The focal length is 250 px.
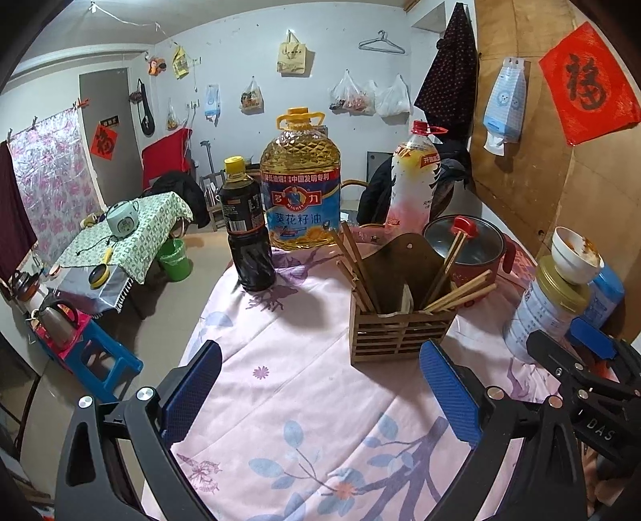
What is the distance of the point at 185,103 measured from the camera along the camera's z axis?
186.1cm

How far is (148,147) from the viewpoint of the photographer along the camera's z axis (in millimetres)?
1981

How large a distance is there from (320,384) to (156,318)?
5.008 feet

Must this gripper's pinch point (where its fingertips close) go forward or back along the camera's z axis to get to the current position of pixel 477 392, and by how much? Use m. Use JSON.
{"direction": "back", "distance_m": 0.060}

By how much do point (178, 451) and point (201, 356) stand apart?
0.305m

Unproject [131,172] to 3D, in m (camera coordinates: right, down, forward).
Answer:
(-2.157, -1.137, 1.991)

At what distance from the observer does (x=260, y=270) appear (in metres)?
0.481

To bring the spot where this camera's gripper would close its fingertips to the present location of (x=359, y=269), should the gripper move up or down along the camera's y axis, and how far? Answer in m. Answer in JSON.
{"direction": "up", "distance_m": 0.039}

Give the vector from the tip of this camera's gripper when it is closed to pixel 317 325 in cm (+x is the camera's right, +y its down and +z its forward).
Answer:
(-0.9, 6.0, 30.7)

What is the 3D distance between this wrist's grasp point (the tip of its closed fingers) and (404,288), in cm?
21.6

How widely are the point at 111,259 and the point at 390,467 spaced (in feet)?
5.211

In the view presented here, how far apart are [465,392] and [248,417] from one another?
0.327m

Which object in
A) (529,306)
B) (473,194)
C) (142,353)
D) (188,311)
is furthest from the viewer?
(188,311)

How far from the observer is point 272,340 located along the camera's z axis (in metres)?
0.412

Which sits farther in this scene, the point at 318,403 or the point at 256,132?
the point at 256,132

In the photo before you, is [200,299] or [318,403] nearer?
[318,403]

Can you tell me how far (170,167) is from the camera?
200.4cm

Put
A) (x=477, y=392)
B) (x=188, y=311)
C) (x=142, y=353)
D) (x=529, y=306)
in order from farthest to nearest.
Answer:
(x=188, y=311) > (x=142, y=353) > (x=529, y=306) > (x=477, y=392)

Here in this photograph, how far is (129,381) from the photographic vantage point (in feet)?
3.303

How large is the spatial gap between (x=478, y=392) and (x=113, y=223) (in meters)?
1.722

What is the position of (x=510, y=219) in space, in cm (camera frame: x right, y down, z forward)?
(71.7, -20.5, 72.0)

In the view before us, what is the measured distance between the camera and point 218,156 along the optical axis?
2.297 meters

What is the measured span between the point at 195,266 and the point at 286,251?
5.065ft

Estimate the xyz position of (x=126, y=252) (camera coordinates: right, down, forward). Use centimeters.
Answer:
(-114.0, -12.0, 110.5)

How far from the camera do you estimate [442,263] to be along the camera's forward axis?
12.52 inches

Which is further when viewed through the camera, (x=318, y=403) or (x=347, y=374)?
(x=347, y=374)

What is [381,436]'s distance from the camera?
0.922 feet
